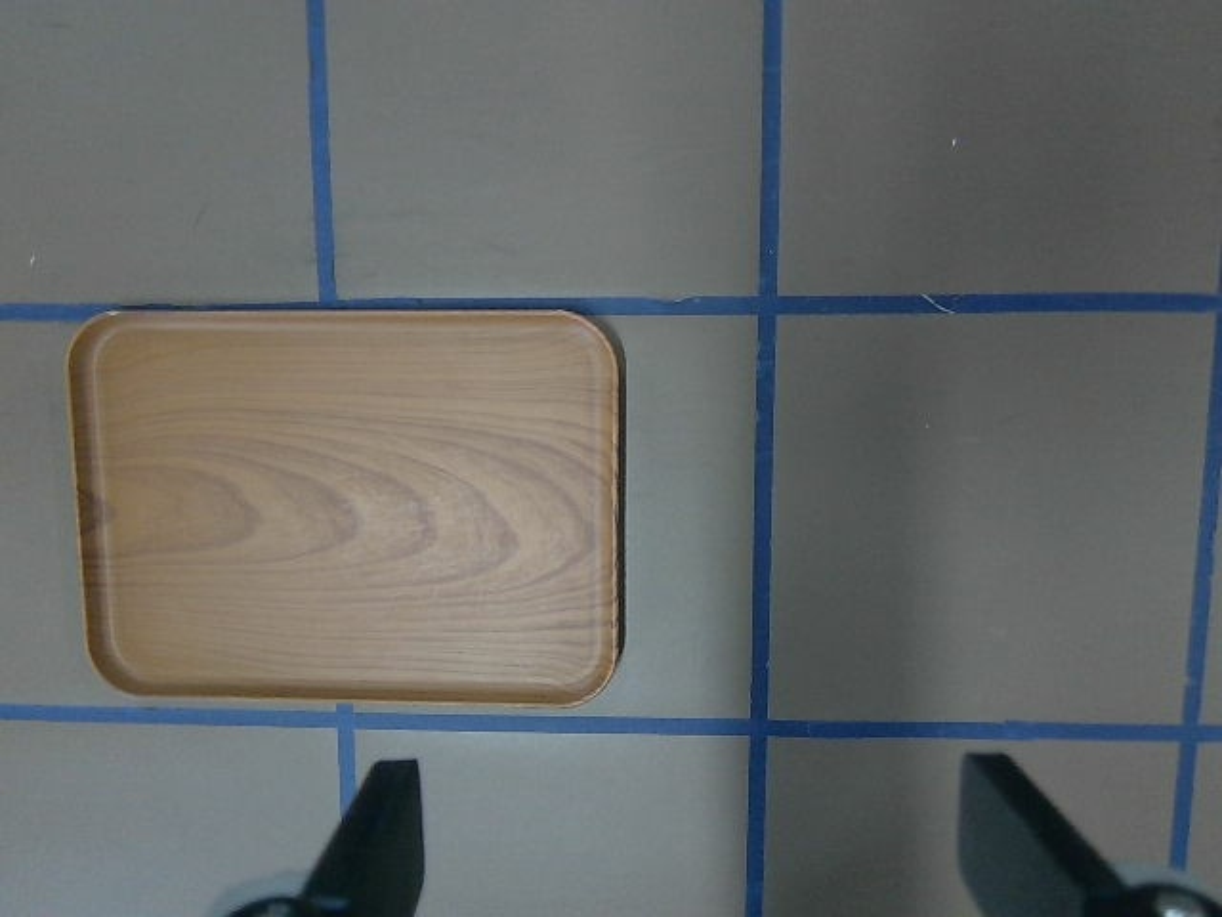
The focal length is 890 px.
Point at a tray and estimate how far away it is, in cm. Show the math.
Position in the image: (346, 507)
Opposite edges: (79, 509), (619, 509)
Apparent span = 619 - 79 = 540 px
Physical span ~ 31.5 cm
Depth = focal length * physical span / apparent span = 890 * 31.5 / 540 = 51.9 cm
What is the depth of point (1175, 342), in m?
0.475
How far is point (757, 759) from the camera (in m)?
0.516
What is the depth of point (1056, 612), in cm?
49.7
